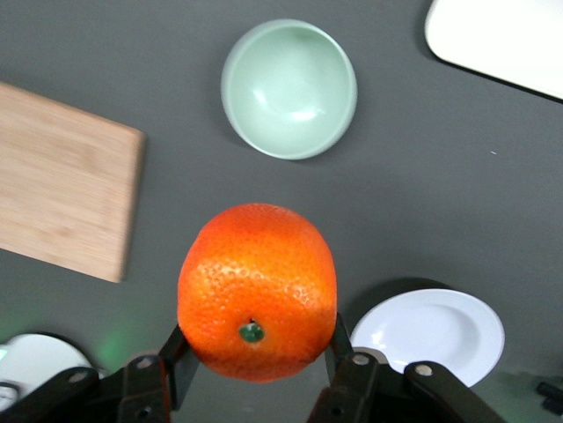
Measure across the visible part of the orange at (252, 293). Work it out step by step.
Actual size ≈ 6.1 cm
Edges: (179, 293), (336, 293)
Size in pixels = 336 - 179 = 157 px
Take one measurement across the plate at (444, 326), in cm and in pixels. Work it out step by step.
Actual size ≈ 21.4 cm
Edges: (362, 318), (502, 346)
Size in pixels = √((502 - 362)² + (346 - 318)²) = 143 px
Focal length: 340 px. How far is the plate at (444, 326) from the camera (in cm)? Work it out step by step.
Distance from the camera = focal length · actual size / size in pixels = 340 · 21.4 / 143 = 50.9 cm
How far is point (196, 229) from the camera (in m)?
0.482
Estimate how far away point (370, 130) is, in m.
0.412
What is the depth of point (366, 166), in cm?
43.1
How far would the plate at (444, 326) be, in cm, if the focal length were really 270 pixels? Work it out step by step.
Distance from the camera = focal length · actual size / size in pixels = 270 · 21.4 / 143 = 40.4 cm
